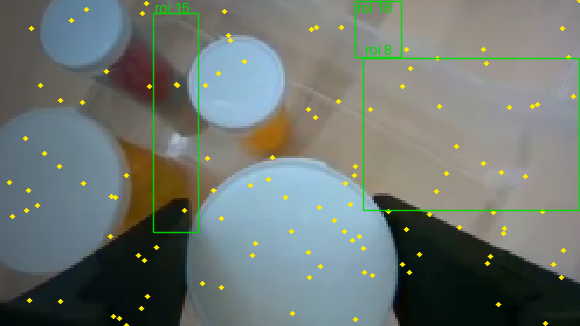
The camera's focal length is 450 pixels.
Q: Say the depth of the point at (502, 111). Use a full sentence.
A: From the lens, the point at (502, 111) is about 18.0 cm away.
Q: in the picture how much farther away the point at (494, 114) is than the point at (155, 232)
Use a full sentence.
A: From the camera, the point at (494, 114) is more distant than the point at (155, 232) by 9.8 cm.
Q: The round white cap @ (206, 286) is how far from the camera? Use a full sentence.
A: The estimated depth of the round white cap @ (206, 286) from the camera is 9.1 cm.
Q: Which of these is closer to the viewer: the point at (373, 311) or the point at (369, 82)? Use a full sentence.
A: Between the point at (369, 82) and the point at (373, 311), the nearer to the camera turns out to be the point at (373, 311).
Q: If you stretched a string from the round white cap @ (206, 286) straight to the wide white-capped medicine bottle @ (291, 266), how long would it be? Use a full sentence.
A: The Euclidean distance from the round white cap @ (206, 286) to the wide white-capped medicine bottle @ (291, 266) measures 1.8 cm.
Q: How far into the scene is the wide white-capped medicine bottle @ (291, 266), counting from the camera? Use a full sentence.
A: Looking through the camera, the wide white-capped medicine bottle @ (291, 266) is about 9.1 cm away.
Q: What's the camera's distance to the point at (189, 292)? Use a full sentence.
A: The scene depth at the point at (189, 292) is 9.1 cm.
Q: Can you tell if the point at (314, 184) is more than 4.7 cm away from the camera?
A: yes
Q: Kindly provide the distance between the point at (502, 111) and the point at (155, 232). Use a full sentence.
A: The Euclidean distance from the point at (502, 111) to the point at (155, 232) measures 14.9 cm.
